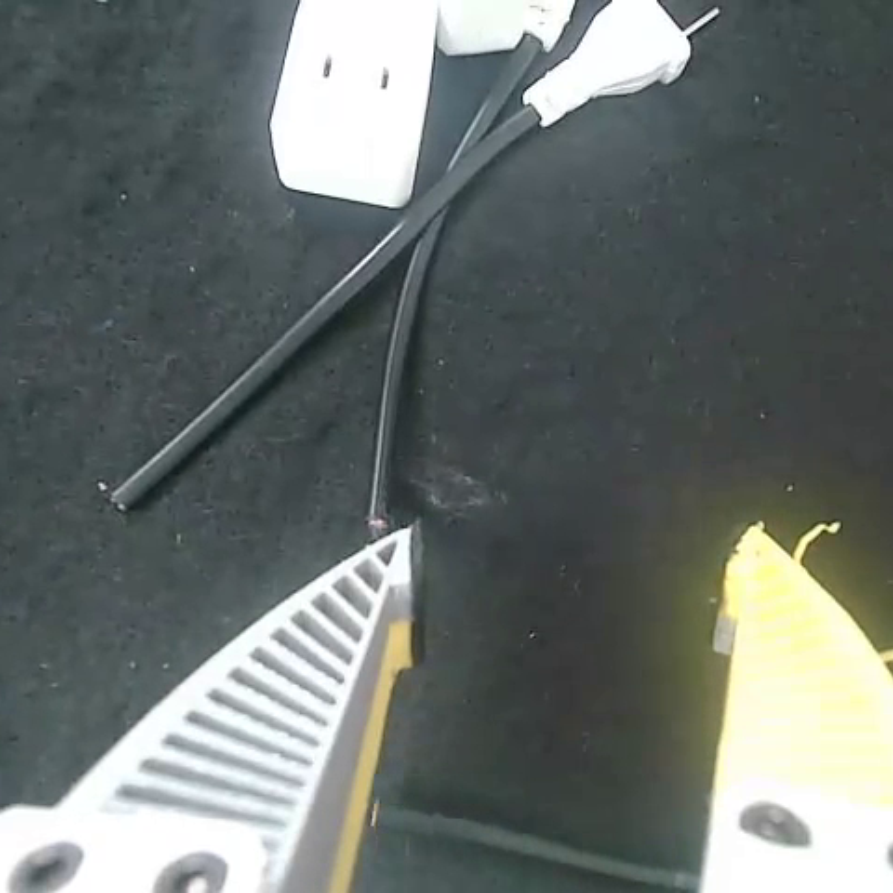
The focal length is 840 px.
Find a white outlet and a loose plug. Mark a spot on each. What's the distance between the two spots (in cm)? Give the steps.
White outlet: pixel (358, 95), depth ≈ 17.0 cm
Loose plug: pixel (616, 45), depth ≈ 20.2 cm
Gap across the image ≈ 6.1 cm
Depth gap = 20.2 − 17.0 = 3.2 cm
Distance = √(gap across the image² + depth gap²) = √(6.1² + 3.2²) = 6.9 cm
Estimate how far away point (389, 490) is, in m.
0.177
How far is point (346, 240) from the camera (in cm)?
18.6
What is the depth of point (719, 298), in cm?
20.0
